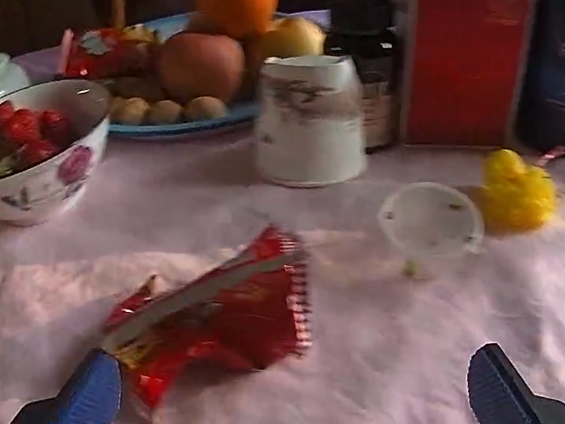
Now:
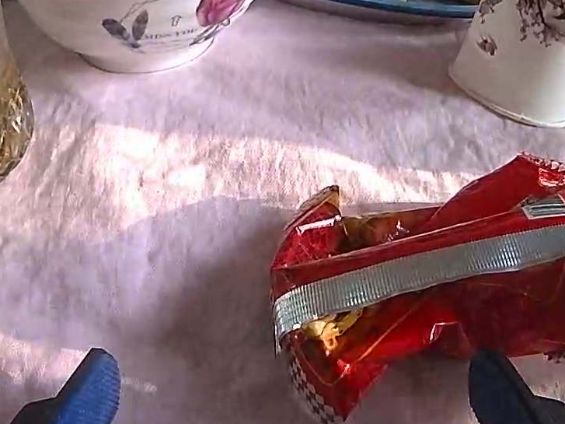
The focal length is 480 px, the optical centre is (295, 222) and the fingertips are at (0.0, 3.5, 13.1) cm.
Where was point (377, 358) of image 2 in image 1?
[161, 368]
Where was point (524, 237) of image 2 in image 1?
[217, 281]
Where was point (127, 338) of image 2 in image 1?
[42, 385]
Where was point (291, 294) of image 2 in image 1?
[105, 340]
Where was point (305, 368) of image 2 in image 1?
[127, 382]
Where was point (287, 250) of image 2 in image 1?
[112, 319]
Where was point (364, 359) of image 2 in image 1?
[155, 373]
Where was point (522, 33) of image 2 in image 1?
[285, 122]
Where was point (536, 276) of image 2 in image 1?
[261, 302]
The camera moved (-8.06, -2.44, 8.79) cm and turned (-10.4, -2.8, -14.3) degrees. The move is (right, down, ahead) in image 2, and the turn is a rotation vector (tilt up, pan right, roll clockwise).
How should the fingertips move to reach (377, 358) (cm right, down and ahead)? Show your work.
In image 1: (161, 368)
Lens distortion: too large to triangulate
Estimated depth ≈ 12.3 cm
Right of the camera ≈ 2.2 cm
Down from the camera ≈ 3.6 cm
Offset = (right, down, depth) − fingertips = (2.2, 3.6, 12.3) − (0.0, 3.5, 13.1) = (2.2, 0.1, -0.8) cm
Would the fingertips close on that exact spot? maybe
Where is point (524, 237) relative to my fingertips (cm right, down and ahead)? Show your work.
In image 1: (217, 281)
Lens distortion: significant, but it mostly cancels in the depth
Corrected for the turn = (217, 281) rotated by (10.4, 2.8, 14.3) degrees = (240, 176)
Disparity in x = 240 − 524 = -284 px
Pixels from centre = 240 − 295 = -55 px
Depth = (focal length × move right − pixels from centre × move ahead) ÷ disparity = (480 × (-8.06) − (-55) × 8.79) ÷ (-284) = (-3868.8 − (-483.45)) ÷ (-284) = -3385.35 ÷ (-284) = 11.9 cm
Right of the camera ≈ 6.2 cm
Down from the camera ≈ 0.4 cm
Offset = (right, down, depth) − fingertips = (6.2, 0.4, 11.9) − (0.0, 3.5, 13.1) = (6.2, -3.1, -1.2) cm
Would the fingertips close on that exact spot? no
